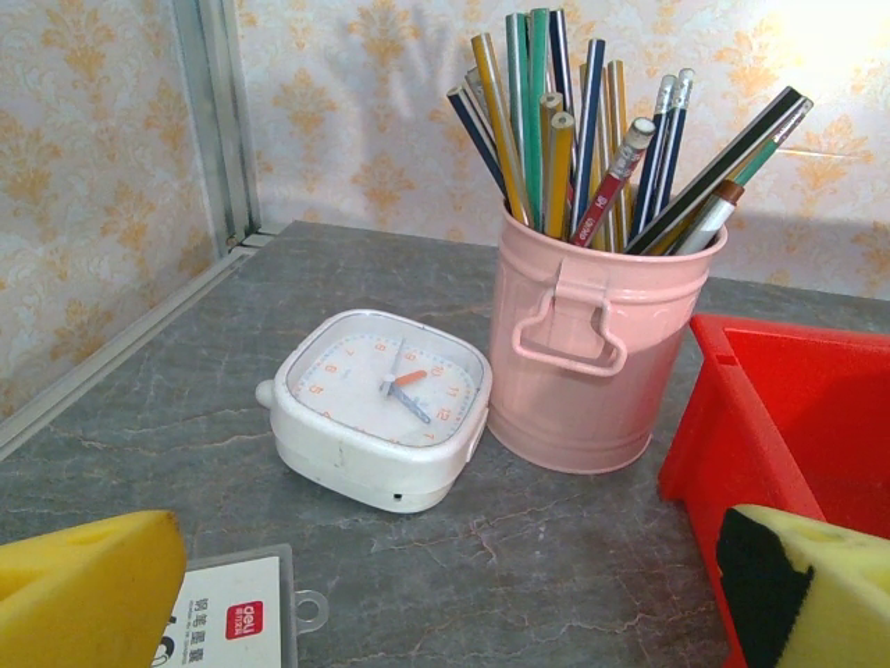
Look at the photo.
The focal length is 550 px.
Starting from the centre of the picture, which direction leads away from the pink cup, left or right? Left
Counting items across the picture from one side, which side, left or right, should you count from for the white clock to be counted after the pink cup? Right
